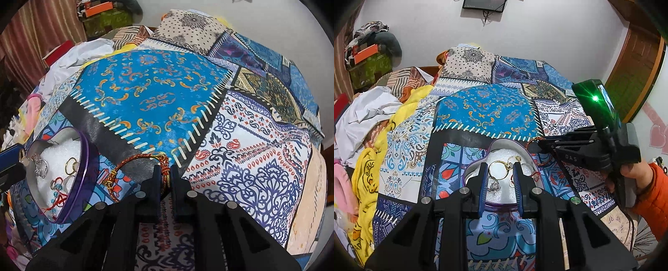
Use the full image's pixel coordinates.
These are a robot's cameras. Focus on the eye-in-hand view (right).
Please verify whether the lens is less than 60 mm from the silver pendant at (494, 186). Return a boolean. false
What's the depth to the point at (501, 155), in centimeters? 18.3
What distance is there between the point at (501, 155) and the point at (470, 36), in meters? 1.382
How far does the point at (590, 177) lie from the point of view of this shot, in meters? 0.162
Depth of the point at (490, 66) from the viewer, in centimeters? 53.5
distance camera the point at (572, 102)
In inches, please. 13.2
